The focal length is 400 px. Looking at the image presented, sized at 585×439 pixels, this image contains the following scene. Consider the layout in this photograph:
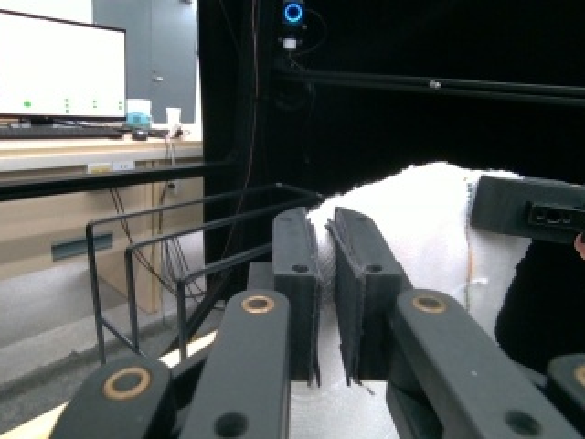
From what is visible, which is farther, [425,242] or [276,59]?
[276,59]

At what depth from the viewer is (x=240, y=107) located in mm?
1362

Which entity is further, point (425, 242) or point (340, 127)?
point (340, 127)

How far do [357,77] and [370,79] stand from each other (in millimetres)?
45

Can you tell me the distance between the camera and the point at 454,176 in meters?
0.172

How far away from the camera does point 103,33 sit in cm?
152.4

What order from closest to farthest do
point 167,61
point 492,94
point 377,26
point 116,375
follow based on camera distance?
point 116,375, point 492,94, point 377,26, point 167,61

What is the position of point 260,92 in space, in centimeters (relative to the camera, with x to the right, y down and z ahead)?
(-11.0, -43.3, 135.0)

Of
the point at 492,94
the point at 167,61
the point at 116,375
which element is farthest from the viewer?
the point at 167,61

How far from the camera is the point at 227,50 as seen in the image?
129.2 centimetres

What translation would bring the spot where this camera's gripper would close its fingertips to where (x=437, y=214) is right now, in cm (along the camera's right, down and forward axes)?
(5.3, -0.9, 4.9)

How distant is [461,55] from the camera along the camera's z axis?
1042 millimetres

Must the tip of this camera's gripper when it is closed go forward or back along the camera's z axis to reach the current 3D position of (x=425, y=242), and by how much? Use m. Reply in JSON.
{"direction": "forward", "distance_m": 0.046}

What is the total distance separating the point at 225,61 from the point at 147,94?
12.615 ft

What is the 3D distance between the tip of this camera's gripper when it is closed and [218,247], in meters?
1.455

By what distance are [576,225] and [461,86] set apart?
0.970 metres

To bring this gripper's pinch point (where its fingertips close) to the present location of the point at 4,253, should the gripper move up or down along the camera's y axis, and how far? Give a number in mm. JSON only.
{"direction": "down", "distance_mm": 100}

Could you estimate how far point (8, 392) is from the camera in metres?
1.218

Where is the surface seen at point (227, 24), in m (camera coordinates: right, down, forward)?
(-0.209, -0.625, 1.263)

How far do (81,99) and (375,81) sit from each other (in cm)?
115.4

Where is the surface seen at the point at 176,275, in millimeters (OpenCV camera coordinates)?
(-530, 254, 1790)

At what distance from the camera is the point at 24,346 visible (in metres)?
1.426

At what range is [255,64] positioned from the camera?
4.255ft

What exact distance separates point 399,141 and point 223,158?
609 mm

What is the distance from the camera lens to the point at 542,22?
0.918 metres

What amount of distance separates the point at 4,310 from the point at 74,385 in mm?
609
